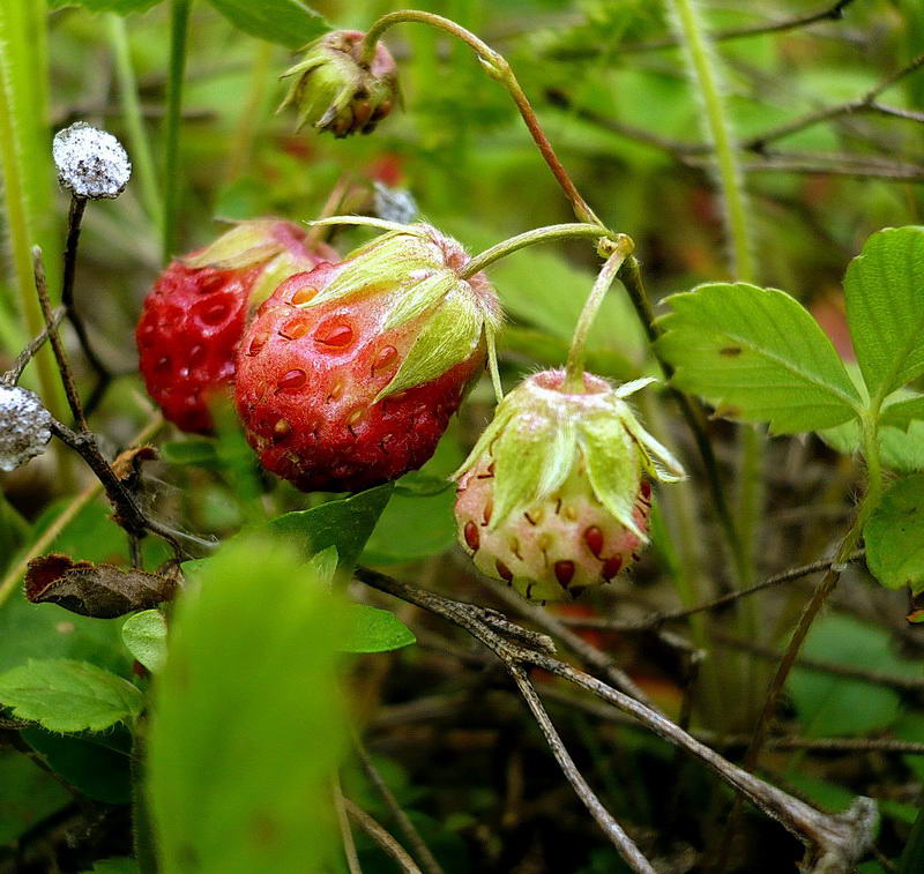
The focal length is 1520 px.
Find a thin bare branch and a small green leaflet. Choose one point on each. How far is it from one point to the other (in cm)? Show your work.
Thin bare branch: at (776, 802), depth ≈ 7.2 cm
Small green leaflet: at (757, 357), depth ≈ 8.6 cm
Gap across the image ≈ 2.2 cm
Depth gap = 8.6 − 7.2 = 1.4 cm
Distance = √(gap across the image² + depth gap²) = √(2.2² + 1.4²) = 2.6 cm
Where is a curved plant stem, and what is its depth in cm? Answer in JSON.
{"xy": [500, 76], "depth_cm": 8.6}
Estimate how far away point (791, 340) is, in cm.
8.4
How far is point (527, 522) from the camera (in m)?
0.076
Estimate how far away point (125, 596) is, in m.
0.079
